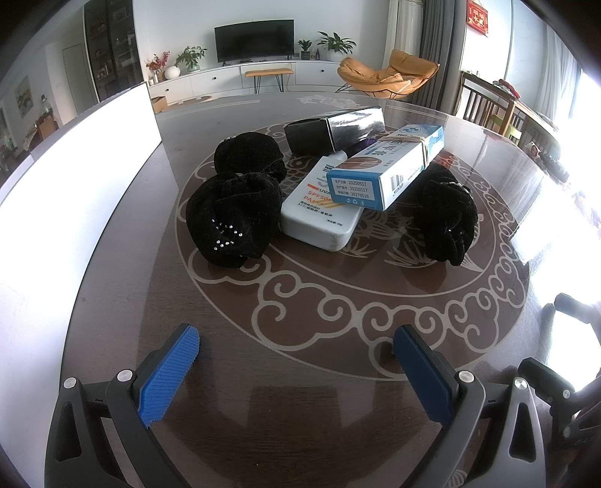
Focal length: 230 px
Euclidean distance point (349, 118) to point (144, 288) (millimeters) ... 203
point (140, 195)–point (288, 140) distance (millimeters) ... 145
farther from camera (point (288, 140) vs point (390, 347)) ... point (288, 140)
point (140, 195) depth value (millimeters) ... 173
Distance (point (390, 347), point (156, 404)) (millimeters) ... 102
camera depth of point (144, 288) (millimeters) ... 118
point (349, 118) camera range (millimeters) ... 172
